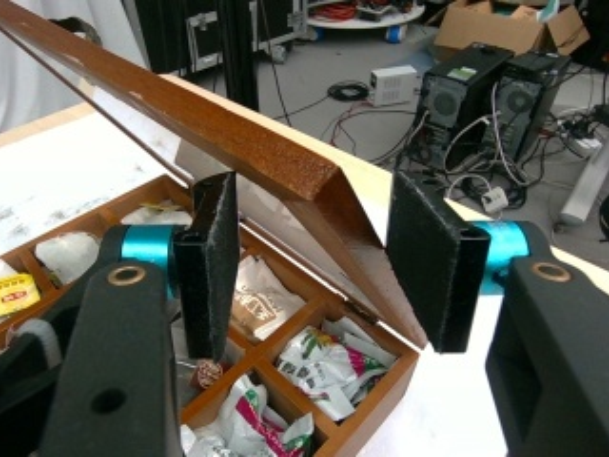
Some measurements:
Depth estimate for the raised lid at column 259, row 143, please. 10.2 centimetres
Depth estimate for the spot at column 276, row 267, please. 27.7 centimetres
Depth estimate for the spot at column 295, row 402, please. 20.9 centimetres
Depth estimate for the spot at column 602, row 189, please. 150.6 centimetres
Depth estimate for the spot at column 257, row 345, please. 23.4 centimetres
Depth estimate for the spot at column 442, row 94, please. 144.2 centimetres
